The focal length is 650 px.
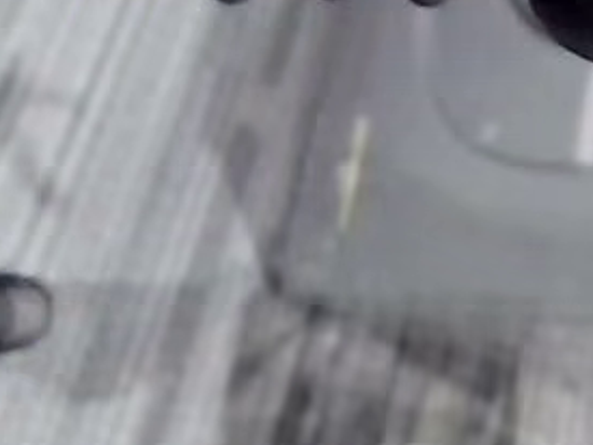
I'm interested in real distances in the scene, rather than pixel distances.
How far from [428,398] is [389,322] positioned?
0.081m

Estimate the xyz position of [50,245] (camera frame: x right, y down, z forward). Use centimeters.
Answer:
(-21.0, 1.8, 55.4)

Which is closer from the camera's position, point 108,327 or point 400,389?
point 108,327

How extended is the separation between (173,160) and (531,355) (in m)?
0.419

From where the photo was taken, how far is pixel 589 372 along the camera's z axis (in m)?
0.727

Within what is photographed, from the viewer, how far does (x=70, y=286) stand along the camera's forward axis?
558 millimetres

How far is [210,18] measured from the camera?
0.623 meters

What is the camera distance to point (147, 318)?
0.578 meters

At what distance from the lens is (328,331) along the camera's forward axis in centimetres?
63.3

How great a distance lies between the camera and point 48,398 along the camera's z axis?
1.793 feet

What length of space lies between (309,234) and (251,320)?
0.106m

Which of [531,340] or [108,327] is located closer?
[108,327]

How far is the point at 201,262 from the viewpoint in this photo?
598 mm

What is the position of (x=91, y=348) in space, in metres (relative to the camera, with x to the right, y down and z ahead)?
(-0.174, 0.105, 0.561)

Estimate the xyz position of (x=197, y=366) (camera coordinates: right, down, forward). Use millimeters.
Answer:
(-87, 124, 589)

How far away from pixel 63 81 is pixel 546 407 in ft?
1.891

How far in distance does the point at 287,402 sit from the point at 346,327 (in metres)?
0.088

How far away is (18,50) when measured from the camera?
557 mm

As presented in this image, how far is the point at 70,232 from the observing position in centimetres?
56.1

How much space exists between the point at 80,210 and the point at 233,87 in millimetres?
187

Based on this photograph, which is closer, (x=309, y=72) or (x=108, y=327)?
(x=108, y=327)
